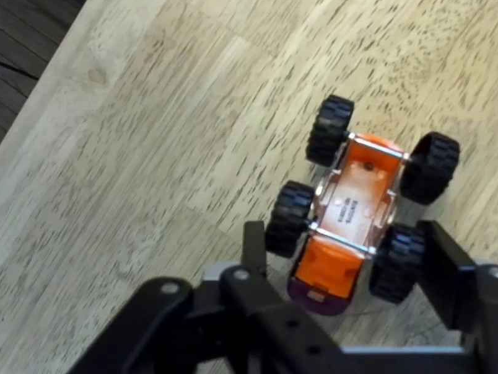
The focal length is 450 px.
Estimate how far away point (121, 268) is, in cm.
22.5
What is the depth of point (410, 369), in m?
0.091
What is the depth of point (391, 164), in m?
0.171
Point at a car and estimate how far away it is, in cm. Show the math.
Position in the image: (334, 231)
Endpoints: (319, 313), (383, 138)
Apparent size = sqrt((383 - 319)^2 + (313 - 138)^2) = 186 px
True size: about 7.0 cm
Depth = focal length * true size / apparent size = 450 * 7.0 / 186 = 16.9 cm
